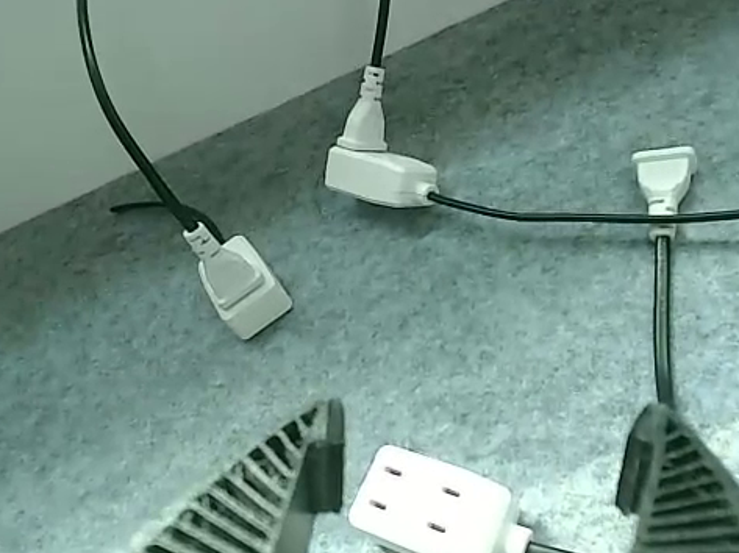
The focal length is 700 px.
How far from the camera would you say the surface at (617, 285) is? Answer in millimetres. Roughly 260 millimeters.
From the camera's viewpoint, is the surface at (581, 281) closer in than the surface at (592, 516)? No.
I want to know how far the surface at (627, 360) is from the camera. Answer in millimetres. Roughly 240 millimeters.
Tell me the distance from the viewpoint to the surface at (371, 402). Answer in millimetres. Roughly 275 millimeters.
